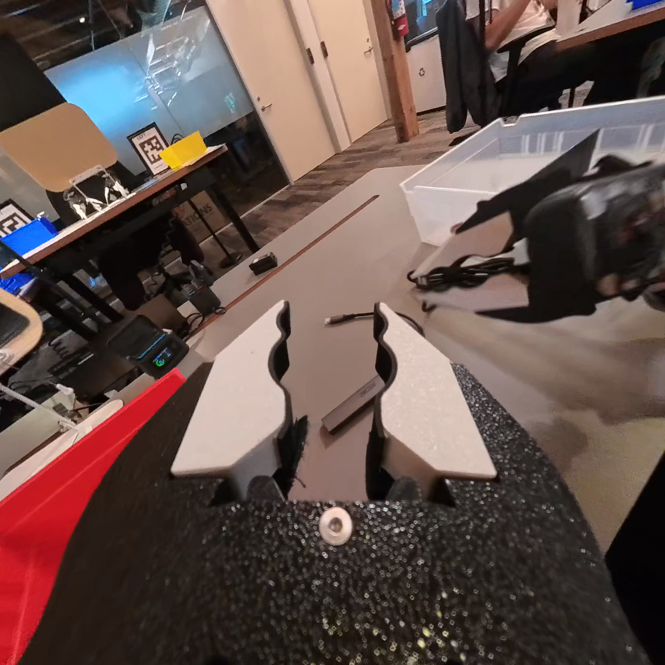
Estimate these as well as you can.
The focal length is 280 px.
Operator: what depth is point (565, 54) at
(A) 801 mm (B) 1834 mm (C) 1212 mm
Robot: C
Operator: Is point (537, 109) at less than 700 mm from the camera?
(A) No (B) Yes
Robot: A
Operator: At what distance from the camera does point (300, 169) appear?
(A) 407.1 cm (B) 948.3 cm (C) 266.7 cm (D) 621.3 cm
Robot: A
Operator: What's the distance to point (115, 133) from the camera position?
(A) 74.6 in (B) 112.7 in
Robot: B
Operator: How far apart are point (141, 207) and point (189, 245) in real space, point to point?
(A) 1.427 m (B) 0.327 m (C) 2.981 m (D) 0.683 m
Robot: D
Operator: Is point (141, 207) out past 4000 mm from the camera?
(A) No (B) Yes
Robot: A
